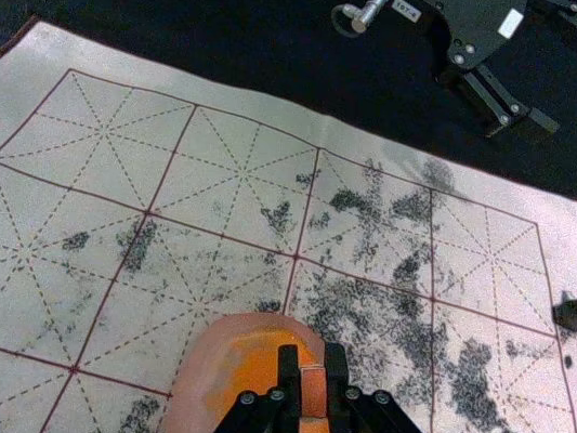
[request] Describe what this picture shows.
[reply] A gripper holds a rounded pink and orange item over a pale sheet with a printed grid and dark smudges, with part of another robot arm against a black background.
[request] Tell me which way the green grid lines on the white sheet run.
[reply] The solid grid lines are dark red, not green, and they run both along and across the sheet.
[request] Quick one: the point at (x=314, y=391) nearer the lens than the surface at (x=168, y=182)? Write 1 for yes and 0 for no.
[reply] 1
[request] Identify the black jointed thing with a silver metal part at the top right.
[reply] It is part of a robot arm.
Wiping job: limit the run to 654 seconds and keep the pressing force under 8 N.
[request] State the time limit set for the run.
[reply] 654 seconds
